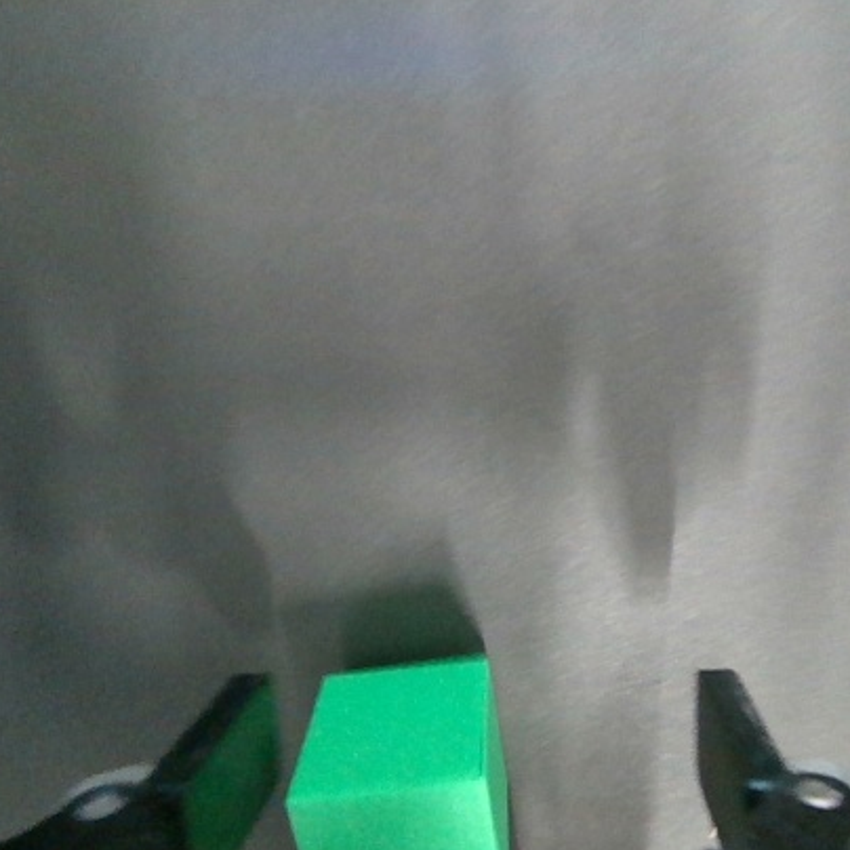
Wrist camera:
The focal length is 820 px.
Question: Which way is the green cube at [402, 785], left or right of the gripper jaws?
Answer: Left

